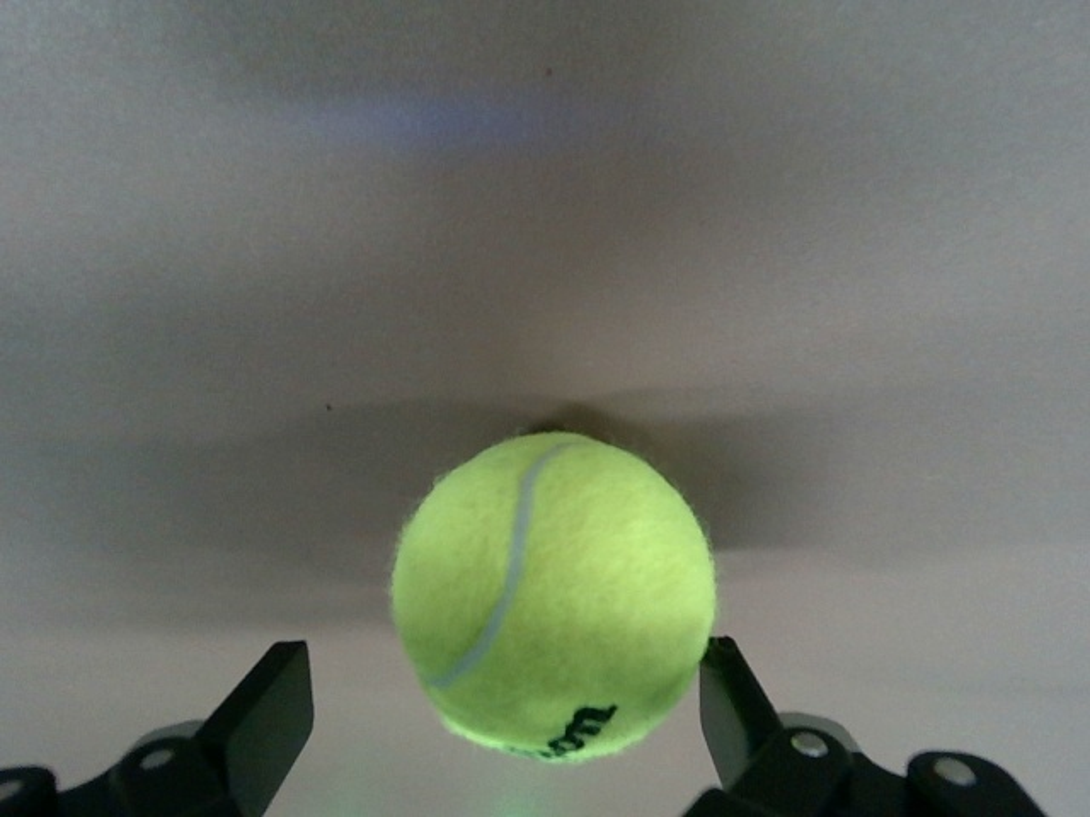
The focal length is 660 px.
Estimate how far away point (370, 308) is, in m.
0.143
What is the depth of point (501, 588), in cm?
11.5
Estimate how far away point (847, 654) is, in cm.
20.6
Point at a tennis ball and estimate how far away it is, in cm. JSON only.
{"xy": [554, 582], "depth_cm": 11.4}
